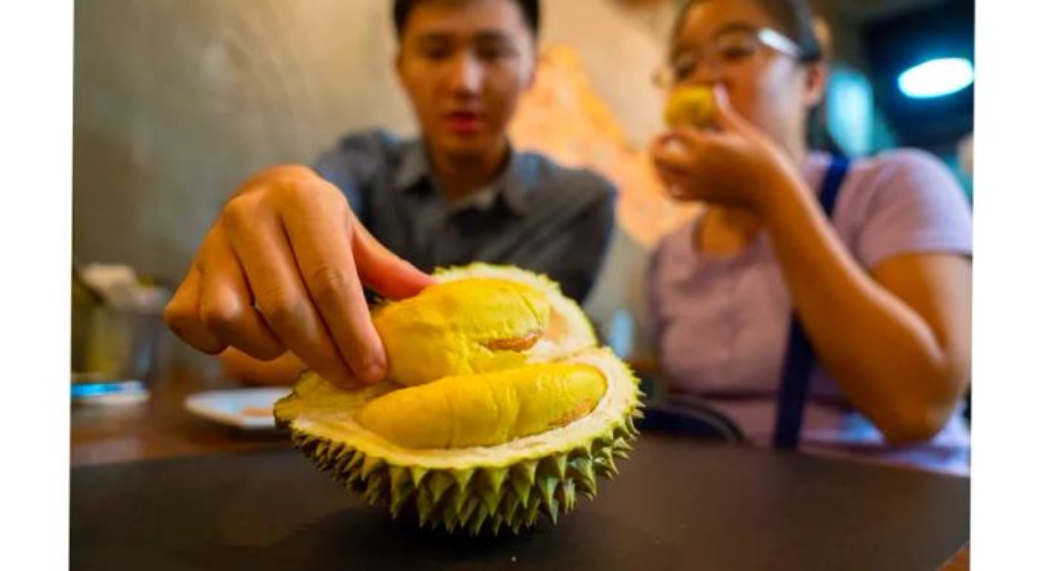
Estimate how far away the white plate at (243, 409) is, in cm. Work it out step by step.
Endpoints: (184, 398), (282, 398)
True span ~ 9.0 cm
Apparent span = 282 - 184 = 98 px
Focal length ~ 720 px
Distance = focal length * true span / apparent span = 720 * 9.0 / 98 = 66.1 cm
